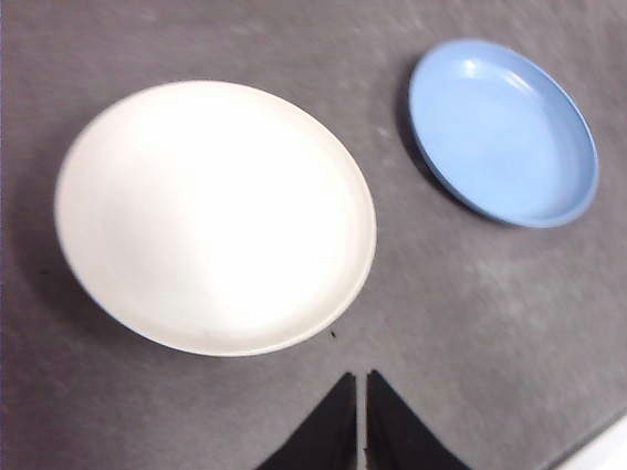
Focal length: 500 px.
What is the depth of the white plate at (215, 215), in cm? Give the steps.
Actual size ≈ 20.4 cm
Edge pixels: (55, 218), (374, 218)
Size in pixels = 374 − 55 = 319 px
Distance from the camera = focal length × actual size ÷ size in pixels = 500 × 20.4 ÷ 319 = 32.0 cm
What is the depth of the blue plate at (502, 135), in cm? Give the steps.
Actual size ≈ 20.4 cm
Edge pixels: (423, 57), (580, 214)
Size in pixels = √((580 − 423)² + (214 − 57)²) = 222 px
Distance from the camera = focal length × actual size ÷ size in pixels = 500 × 20.4 ÷ 222 = 45.9 cm
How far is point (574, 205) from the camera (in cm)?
46.8
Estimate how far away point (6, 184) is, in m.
0.312
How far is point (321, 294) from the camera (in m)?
0.343
